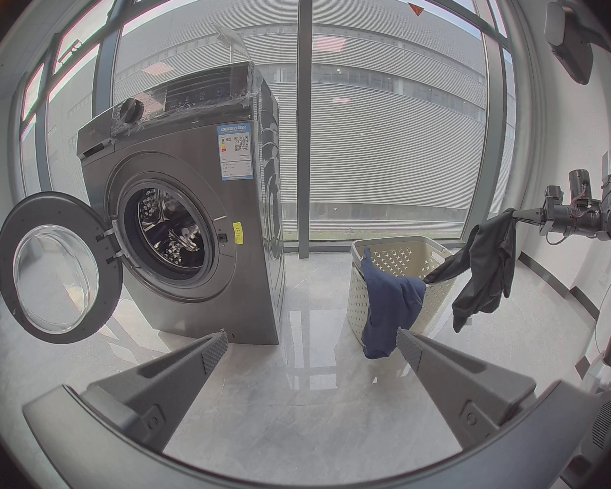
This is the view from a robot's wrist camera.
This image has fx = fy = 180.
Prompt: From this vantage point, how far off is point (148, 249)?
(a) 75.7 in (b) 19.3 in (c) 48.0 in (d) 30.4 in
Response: b

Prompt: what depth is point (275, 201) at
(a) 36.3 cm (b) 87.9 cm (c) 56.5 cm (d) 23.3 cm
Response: c

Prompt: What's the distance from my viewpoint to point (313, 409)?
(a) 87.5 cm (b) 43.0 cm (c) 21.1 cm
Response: b

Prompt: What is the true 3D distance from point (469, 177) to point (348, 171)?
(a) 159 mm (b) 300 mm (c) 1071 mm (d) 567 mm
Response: c

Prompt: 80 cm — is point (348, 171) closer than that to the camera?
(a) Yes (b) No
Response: b

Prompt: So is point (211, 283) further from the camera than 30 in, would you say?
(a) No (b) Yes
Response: a

